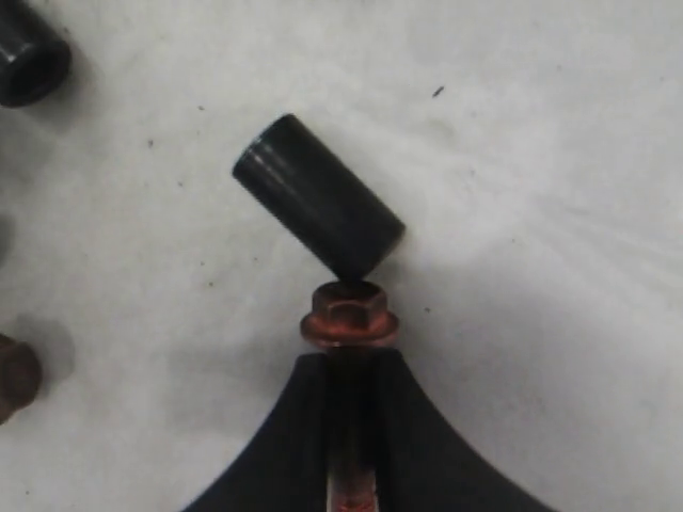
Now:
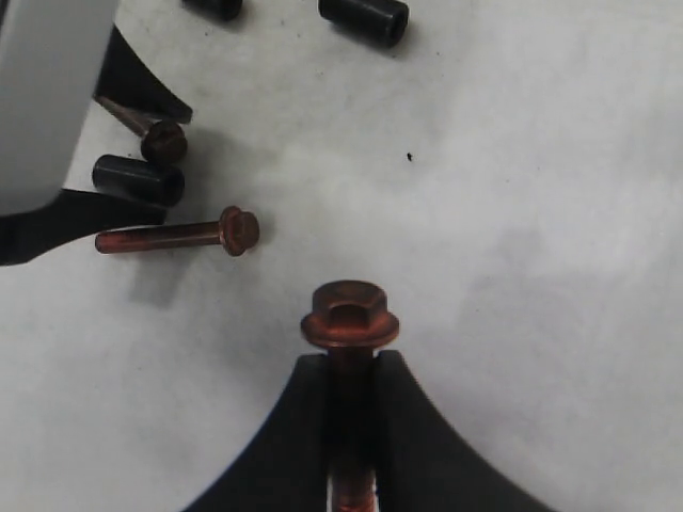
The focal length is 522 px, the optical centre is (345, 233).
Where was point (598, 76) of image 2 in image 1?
[652, 399]
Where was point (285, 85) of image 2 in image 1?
[140, 257]
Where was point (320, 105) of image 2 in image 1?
[200, 311]
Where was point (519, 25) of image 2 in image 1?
[562, 274]
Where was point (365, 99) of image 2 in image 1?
[279, 324]
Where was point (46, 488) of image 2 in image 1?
out of view
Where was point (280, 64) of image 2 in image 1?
[134, 213]
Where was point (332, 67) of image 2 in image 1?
[231, 249]
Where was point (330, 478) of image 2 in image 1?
on the gripper
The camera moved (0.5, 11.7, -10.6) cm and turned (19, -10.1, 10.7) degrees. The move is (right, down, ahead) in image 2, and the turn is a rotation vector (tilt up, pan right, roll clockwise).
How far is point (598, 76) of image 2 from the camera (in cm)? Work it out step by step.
Match in image 1: (652, 399)
Lens distortion: small
Corrected for the turn = (652, 399) rotated by (-19, 10.1, -10.7) degrees = (923, 570)
Parallax in y = 570 - 76 = 494 px
Pixels from centre = 570 - 233 = 337 px
Depth = (focal length * move down - pixels from centre * move ahead) / parallax = (522 * 11.7 - 337 * (-10.6)) / 494 = (6107.4 - (-3572.2)) / 494 = 9679.6 / 494 = 19.6 cm
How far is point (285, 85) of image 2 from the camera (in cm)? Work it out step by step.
Match in image 1: (140, 257)
Lens distortion: small
Corrected for the turn = (140, 257) rotated by (-19, 10.1, -10.7) degrees = (253, 465)
Parallax in y = 465 - 85 = 380 px
Pixels from centre = 465 - 233 = 232 px
Depth = (focal length * move down - pixels from centre * move ahead) / parallax = (522 * 11.7 - 232 * (-10.6)) / 380 = (6107.4 - (-2459.2)) / 380 = 8566.6 / 380 = 22.5 cm
